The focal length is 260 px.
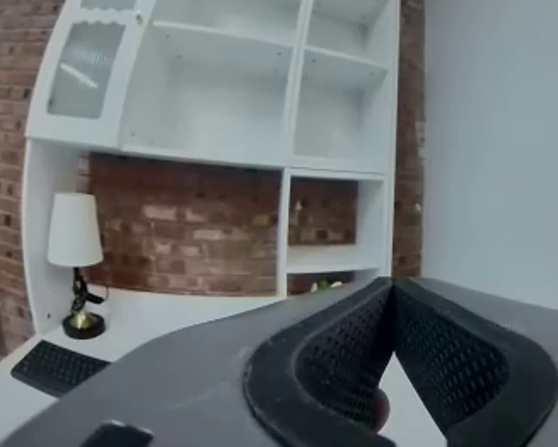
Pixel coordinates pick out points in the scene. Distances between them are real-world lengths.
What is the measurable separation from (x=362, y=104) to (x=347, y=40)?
0.285 meters

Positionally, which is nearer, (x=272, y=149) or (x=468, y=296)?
(x=468, y=296)

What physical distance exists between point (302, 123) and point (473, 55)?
691 mm

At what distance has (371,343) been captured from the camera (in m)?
0.098

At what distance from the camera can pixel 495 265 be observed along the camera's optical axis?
24.89 inches

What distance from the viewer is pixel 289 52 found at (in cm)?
62.9

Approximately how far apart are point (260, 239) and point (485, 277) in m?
0.784

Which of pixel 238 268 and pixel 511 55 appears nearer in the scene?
pixel 511 55

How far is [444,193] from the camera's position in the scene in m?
0.858

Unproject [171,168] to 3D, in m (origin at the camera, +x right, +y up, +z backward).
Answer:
(-0.379, 0.175, -0.932)

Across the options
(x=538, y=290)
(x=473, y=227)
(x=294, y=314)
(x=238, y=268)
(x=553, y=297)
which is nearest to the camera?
(x=294, y=314)

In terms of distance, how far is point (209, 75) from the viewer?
82.8 centimetres

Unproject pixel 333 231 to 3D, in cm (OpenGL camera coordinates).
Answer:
(20.2, -3.3, -99.5)

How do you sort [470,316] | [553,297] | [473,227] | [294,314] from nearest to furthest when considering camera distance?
[470,316] → [294,314] → [553,297] → [473,227]

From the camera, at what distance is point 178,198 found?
37.37 inches

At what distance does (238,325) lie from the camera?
8.8 cm

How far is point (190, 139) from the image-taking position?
861 millimetres

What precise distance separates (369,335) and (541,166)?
73.7 cm

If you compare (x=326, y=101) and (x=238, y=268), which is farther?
(x=238, y=268)

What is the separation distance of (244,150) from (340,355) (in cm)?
84.9

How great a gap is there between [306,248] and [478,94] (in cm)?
80.7

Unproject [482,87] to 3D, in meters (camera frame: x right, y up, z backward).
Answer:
(0.658, 0.440, -0.596)

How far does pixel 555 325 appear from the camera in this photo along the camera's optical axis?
47mm
